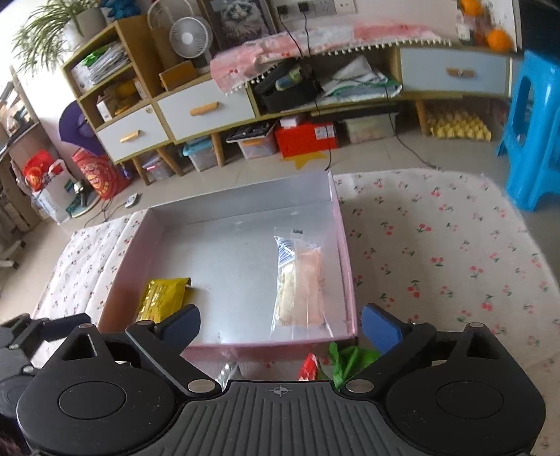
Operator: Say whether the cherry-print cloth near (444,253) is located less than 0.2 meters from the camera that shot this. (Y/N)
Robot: N
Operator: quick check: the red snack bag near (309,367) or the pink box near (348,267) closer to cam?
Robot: red snack bag
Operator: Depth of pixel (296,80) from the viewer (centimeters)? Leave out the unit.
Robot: 80.4
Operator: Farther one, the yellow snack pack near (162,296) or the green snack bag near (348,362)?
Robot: yellow snack pack
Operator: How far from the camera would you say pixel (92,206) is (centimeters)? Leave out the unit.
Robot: 132.4
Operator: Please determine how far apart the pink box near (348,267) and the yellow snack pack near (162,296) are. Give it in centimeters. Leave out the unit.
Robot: 18.7
